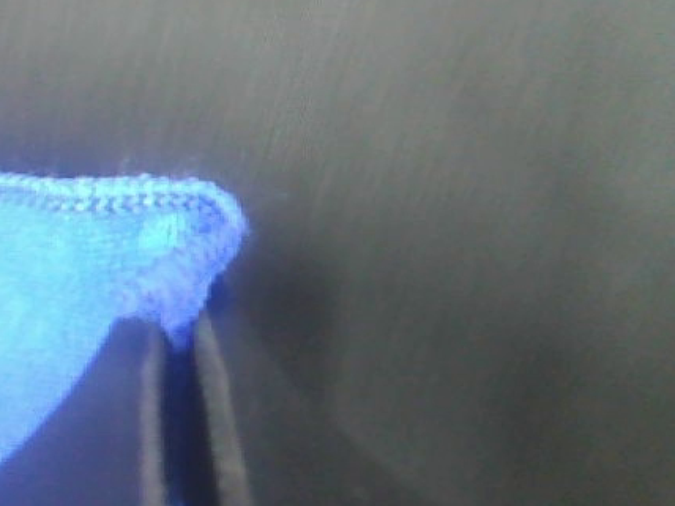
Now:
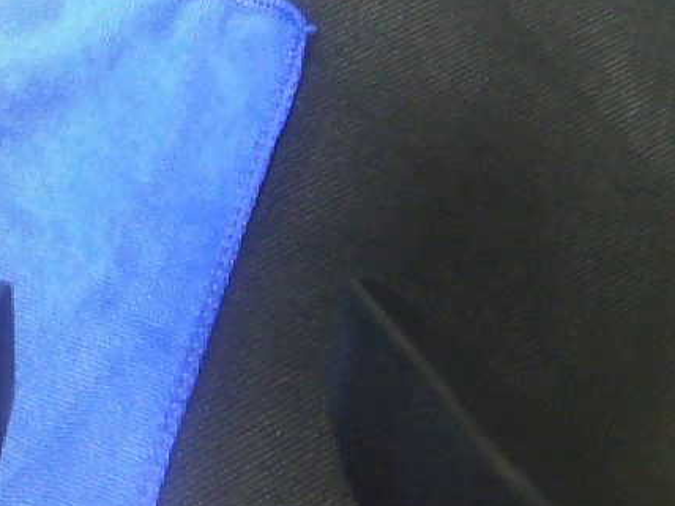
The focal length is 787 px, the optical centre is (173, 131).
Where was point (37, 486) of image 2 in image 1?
out of view
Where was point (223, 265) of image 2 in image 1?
hidden
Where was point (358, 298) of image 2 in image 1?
on the gripper
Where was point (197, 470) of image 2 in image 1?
out of view
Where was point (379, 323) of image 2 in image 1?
on the gripper
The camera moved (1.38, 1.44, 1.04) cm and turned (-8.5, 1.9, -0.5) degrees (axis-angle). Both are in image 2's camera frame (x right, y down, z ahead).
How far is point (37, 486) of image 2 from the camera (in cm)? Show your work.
Match in image 1: out of view, so can't triangulate
Depth by eye ~ 20.0 cm
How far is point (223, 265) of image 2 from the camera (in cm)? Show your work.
Match in image 1: hidden, so can't triangulate
Depth by eye ~ 21.6 cm
